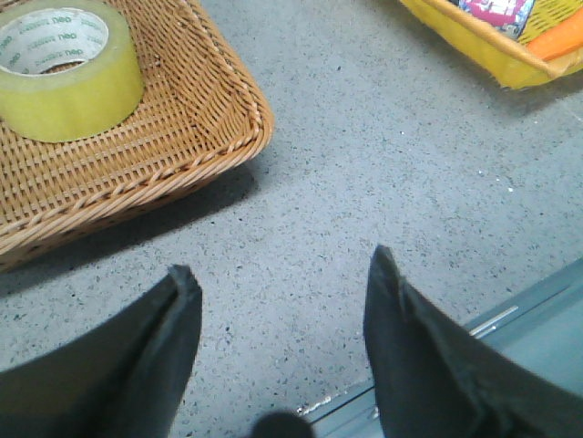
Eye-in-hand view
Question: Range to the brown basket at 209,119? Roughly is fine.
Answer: 34 cm

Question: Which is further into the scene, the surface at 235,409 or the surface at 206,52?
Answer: the surface at 206,52

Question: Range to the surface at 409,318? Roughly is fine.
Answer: 9 cm

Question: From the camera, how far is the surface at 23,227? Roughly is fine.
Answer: 24 cm

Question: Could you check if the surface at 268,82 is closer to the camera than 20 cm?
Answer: no

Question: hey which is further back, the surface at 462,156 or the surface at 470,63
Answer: the surface at 470,63

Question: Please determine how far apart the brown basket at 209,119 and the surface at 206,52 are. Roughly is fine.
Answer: 5 cm

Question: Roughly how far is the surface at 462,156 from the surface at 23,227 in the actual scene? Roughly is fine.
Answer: 31 cm

